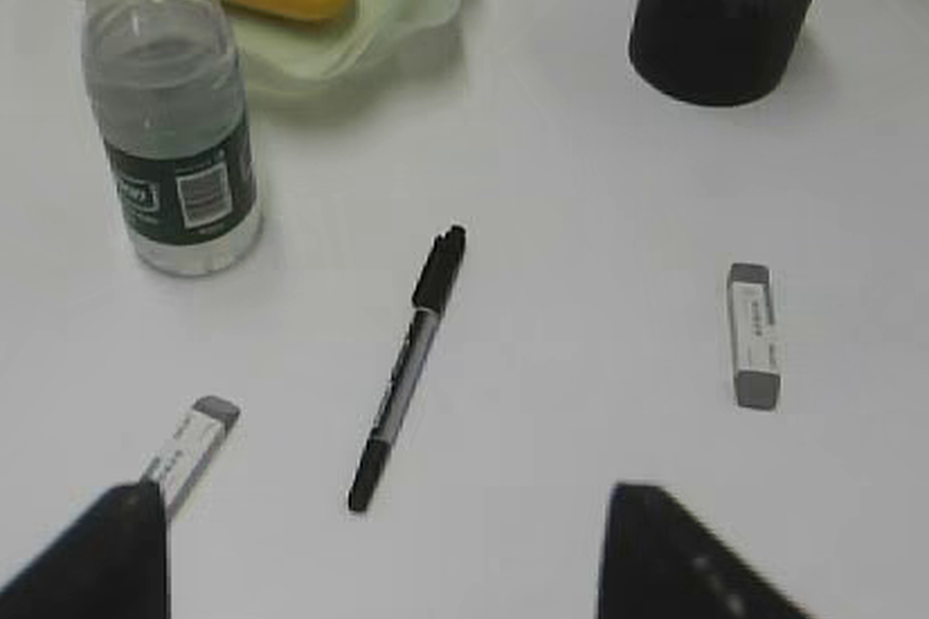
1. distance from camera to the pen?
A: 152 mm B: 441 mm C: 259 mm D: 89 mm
B
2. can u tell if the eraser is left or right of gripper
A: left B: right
A
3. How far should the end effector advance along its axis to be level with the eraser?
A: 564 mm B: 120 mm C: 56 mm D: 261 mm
D
